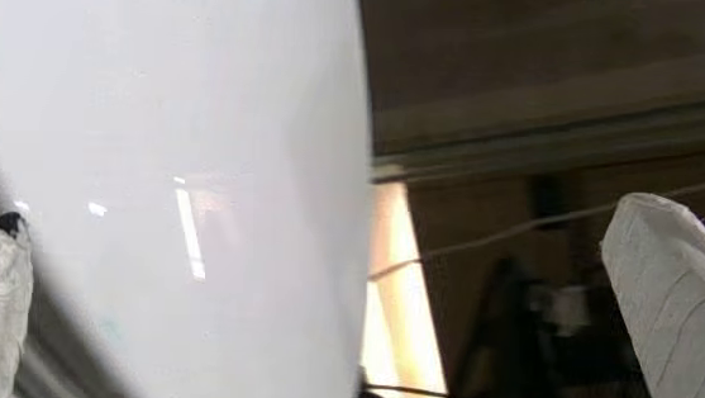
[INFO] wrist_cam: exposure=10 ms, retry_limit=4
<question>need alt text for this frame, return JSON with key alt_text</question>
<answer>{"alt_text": "Close view of a large glossy white curved surface, with pale gripper fingertips at the edges and a blurry brown background"}</answer>
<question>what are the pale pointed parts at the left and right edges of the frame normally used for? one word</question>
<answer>Gripping</answer>
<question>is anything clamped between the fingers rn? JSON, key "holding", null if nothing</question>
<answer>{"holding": null}</answer>
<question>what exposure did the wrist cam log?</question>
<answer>The wrist cam logged an exposure of 10 ms.</answer>
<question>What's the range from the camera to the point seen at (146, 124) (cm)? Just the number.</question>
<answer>25.0</answer>
